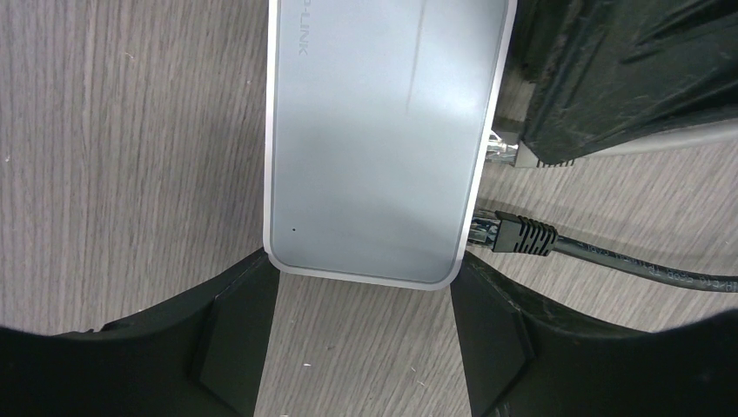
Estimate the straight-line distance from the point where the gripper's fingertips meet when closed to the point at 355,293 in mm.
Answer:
23

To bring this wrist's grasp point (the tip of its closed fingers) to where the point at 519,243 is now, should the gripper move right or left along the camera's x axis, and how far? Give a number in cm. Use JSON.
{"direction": "right", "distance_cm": 5.8}

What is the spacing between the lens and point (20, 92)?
0.444 feet

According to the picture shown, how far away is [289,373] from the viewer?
0.581ft

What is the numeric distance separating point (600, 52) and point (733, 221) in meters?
0.128

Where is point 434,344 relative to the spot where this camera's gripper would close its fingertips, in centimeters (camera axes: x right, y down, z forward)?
(3.3, 4.4, 2.2)

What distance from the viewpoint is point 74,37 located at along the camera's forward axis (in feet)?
0.424

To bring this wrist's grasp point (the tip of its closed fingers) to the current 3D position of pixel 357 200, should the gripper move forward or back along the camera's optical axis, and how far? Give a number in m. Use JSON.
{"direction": "back", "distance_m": 0.027}

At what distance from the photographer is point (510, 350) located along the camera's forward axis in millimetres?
85

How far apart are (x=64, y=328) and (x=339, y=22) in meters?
0.181

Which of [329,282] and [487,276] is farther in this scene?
[329,282]

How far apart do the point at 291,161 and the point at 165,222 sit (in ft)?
0.230

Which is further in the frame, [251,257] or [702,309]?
[702,309]

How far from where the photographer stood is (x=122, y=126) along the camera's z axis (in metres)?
0.139

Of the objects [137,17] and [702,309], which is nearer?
[137,17]

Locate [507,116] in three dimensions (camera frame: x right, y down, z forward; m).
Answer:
(0.051, -0.034, 0.138)

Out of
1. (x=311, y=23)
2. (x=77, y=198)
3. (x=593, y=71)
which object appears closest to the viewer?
(x=593, y=71)

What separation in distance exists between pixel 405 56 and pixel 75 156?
0.131 m

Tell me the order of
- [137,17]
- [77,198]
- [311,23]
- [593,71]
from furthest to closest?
[77,198], [137,17], [311,23], [593,71]

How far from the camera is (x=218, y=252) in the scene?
15.6 centimetres

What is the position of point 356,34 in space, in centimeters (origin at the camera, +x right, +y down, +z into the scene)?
(-0.4, -5.0, 10.7)

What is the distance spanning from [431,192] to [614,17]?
6.4 cm

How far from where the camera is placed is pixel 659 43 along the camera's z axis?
0.247 feet

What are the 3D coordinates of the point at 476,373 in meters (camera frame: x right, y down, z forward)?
(0.032, 0.049, 0.111)

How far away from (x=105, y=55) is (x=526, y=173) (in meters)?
0.159

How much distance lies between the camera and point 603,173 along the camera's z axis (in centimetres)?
14.4

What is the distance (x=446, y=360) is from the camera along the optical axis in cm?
17.4
